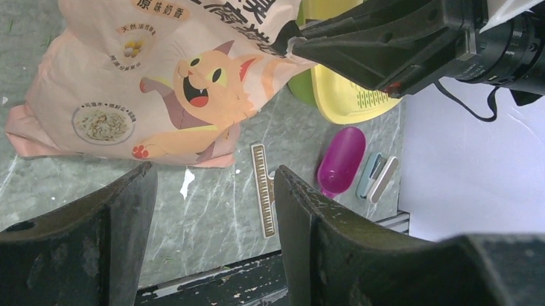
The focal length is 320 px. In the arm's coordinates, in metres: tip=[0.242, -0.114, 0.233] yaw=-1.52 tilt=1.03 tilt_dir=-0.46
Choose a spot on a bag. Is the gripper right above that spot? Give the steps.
Bag: at (162, 69)
Where the gripper would land: (102, 141)
Offset right in the picture ≈ 0.035 m
Offset up in the picture ≈ 0.060 m
Picture right, in the arm's axes = (cos(yaw), sin(yaw)) = (cos(-1.52), sin(-1.52)) = (0.051, -0.999)
Picture up, in the arm's axes = (-sin(yaw), cos(yaw)) = (0.999, 0.051)
Move = offset right * picture right + offset up * picture up = 0.035 * (0.051, -0.999) + 0.060 * (0.999, 0.051) = (0.062, -0.032) m
Target = tip + move = (0.242, -0.114) + (0.062, -0.032) = (0.304, -0.146) m
Length of the move = sqrt(0.062^2 + (-0.032)^2) = 0.070 m
Lined up (within 0.02 m)? 0.070 >= 0.02, so no
